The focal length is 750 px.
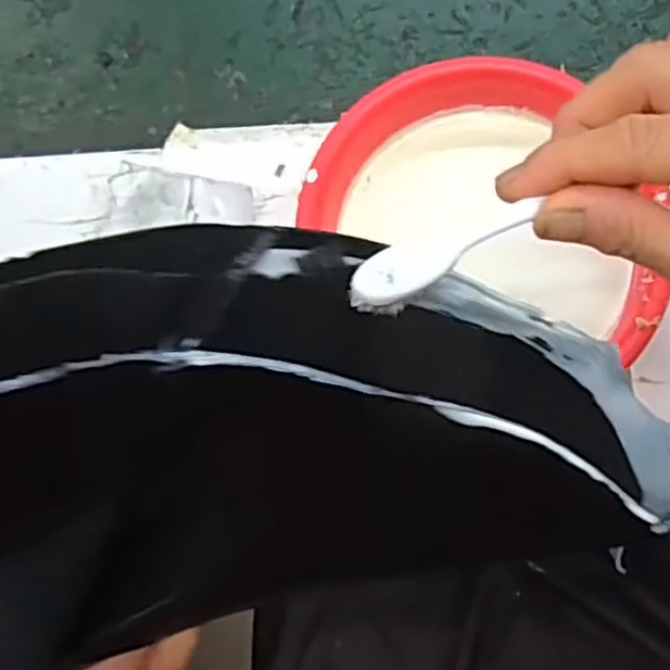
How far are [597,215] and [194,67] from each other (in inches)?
15.63

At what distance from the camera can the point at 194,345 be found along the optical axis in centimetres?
18.2

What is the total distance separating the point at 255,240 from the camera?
21.4 cm

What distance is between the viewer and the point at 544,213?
224mm

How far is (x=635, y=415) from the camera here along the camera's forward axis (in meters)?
0.251

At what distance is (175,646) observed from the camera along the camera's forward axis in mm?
270

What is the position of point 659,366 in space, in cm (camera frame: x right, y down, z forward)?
(19.3, 1.9, 42.2)

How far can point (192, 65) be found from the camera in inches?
21.30

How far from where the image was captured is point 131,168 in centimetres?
46.7

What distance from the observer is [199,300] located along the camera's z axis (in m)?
0.219

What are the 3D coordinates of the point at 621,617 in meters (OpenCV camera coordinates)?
(0.175, 0.168, 0.450)

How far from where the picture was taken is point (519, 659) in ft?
1.473

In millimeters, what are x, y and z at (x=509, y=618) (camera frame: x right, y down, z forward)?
(110, 169, 469)

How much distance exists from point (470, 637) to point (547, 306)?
0.677ft
